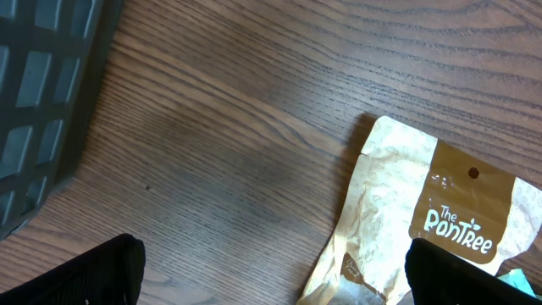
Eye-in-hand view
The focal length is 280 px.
(1) Would a 20 cm advance of the TCP along its approach vector fall short of the brown pouch @ (423, 221)?
Solution: no
(2) For this frame, decide whether the end effector is aligned with the brown pouch @ (423, 221) to within 5 cm.
Solution: no
